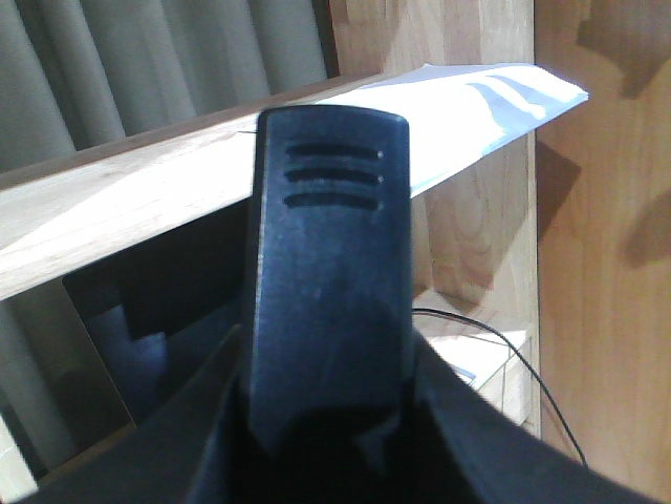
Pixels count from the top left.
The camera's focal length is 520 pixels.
The range from the camera to the stapler @ [326, 272] is 96mm.
The range from the camera to the spot at [239, 470] is 100mm.
The range from the camera to the spot at [340, 260] is 96mm.
